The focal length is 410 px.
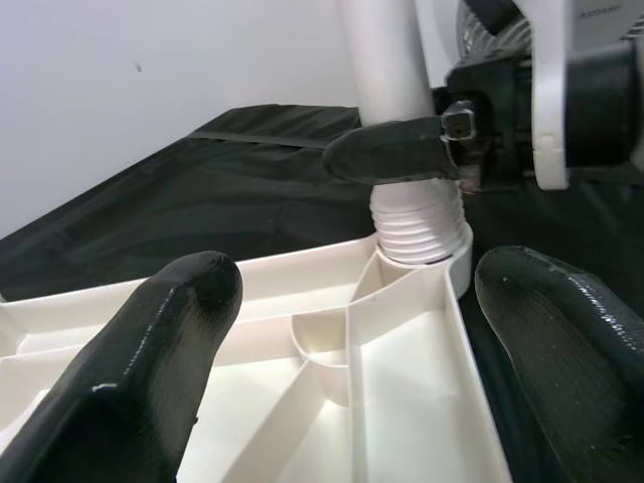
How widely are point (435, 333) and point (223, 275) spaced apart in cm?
14.6

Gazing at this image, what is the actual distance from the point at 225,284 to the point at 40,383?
0.796 feet

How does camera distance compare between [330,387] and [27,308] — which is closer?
[330,387]

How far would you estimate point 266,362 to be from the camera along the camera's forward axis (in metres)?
0.22

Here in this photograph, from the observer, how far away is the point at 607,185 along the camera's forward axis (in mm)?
274

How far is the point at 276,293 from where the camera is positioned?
25.5 cm

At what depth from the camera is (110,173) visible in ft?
1.73

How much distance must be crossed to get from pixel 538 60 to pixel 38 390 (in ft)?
1.06

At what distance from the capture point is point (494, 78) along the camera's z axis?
0.513 ft

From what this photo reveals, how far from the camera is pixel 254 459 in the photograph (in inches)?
6.72

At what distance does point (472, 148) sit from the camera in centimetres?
16.3

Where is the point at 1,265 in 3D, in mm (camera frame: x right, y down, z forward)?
(-325, 26, 408)

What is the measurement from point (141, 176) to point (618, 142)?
0.50 metres

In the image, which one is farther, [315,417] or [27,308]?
[27,308]

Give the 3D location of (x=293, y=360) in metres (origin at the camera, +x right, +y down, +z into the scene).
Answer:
(-0.017, 0.065, 0.219)

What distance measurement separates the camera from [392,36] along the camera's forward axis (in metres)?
0.18

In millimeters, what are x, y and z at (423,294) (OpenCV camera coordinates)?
(53, 29, 217)

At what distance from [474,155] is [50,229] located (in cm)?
45.8

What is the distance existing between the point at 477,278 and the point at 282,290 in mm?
167

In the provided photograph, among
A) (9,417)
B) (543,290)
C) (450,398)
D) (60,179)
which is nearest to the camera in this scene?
(543,290)

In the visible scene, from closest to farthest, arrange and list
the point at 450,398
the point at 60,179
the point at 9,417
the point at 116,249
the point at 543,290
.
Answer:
the point at 543,290
the point at 450,398
the point at 9,417
the point at 116,249
the point at 60,179

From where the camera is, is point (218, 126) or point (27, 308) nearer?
point (27, 308)

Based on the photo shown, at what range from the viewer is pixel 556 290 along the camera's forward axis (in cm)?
7.2
